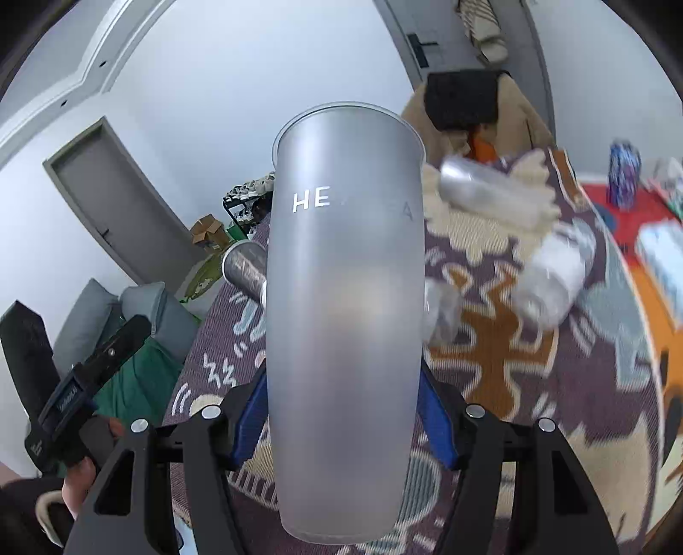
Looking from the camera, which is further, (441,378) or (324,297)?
(441,378)

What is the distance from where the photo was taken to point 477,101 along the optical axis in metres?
0.59

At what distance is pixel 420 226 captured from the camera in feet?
0.36

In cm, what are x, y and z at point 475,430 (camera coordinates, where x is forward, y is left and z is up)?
(6.6, -4.2, -4.3)

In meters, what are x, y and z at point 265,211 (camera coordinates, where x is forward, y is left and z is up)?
(1.984, 0.609, 0.658)

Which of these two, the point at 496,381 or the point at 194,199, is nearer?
the point at 496,381

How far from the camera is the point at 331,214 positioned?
0.10 meters

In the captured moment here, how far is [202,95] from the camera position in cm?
135.7

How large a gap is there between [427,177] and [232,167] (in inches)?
78.83

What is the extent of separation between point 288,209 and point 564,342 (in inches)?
10.85

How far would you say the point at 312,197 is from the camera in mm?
99

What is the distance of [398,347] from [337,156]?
0.08 metres

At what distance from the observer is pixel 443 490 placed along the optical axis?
0.16 metres

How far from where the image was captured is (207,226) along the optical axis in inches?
98.55

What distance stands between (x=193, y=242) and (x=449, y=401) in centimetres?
301.8

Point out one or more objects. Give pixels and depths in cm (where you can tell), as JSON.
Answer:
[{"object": "tall frosted grey cup", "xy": [345, 308], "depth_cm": 9.2}, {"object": "clear bottle", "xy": [555, 273]}]

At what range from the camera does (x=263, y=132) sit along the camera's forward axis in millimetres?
1609
